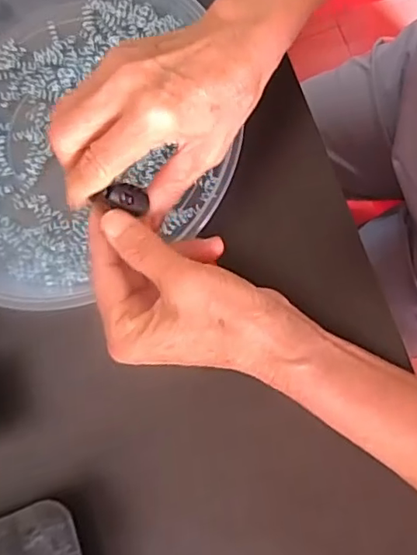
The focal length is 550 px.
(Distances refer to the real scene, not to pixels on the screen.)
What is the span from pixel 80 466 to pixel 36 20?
0.32 meters

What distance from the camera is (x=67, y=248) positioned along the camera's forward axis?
388 mm

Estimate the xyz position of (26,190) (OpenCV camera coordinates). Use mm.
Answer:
(-123, -65, 397)

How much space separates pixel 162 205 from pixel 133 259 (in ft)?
0.13

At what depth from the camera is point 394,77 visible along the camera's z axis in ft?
1.64

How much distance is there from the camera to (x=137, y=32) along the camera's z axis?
38.2cm

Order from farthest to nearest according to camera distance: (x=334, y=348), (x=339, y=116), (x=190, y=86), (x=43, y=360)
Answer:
(x=339, y=116)
(x=43, y=360)
(x=334, y=348)
(x=190, y=86)

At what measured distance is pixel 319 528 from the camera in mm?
362

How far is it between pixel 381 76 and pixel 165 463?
1.297 ft

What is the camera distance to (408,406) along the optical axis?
29.3cm

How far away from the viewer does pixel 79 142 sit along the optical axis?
0.28 m

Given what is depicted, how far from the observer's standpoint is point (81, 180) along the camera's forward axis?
285 millimetres

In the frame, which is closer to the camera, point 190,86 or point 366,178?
point 190,86

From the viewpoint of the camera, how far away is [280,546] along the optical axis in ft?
1.20

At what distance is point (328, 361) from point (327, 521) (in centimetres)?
12.9

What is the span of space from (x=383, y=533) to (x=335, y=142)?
0.34 meters

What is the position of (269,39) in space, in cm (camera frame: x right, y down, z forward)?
(3.3, -13.2, 28.1)

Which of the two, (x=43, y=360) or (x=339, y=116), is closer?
(x=43, y=360)

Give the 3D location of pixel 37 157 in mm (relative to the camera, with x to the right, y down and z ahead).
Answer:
(-116, -88, 393)

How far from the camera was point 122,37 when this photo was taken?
0.39 metres

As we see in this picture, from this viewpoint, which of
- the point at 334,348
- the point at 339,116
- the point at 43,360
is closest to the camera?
the point at 334,348

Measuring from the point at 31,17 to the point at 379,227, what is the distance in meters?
0.38
